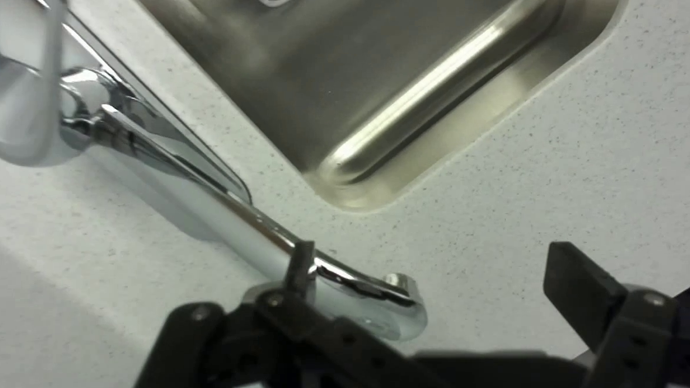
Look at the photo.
Prompt: At which pixel can you see the spout, and how far away, in cm?
Response: (249, 220), 29.6 cm

